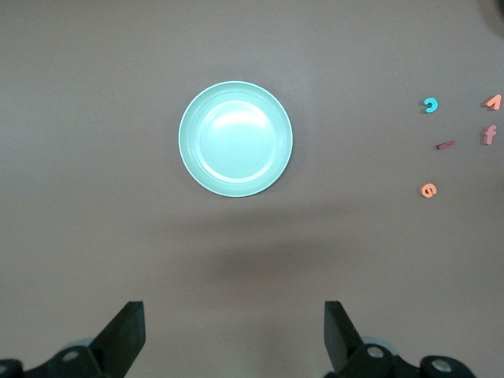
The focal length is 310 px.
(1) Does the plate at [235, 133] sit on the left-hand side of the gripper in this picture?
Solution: Yes
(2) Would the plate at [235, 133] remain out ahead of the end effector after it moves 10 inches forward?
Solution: Yes
